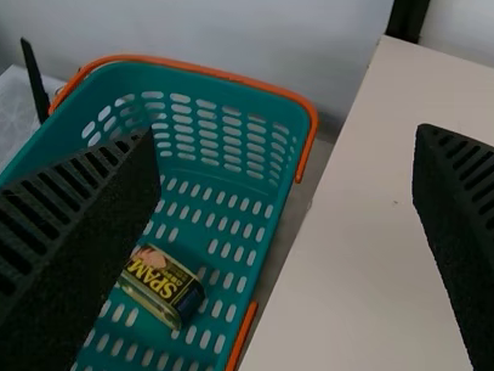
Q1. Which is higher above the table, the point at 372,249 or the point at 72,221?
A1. point at 72,221

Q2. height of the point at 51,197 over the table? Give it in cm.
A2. 27.4

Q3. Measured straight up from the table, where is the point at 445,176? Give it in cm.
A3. 27.5

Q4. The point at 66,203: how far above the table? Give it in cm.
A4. 27.3

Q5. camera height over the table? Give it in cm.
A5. 36.4

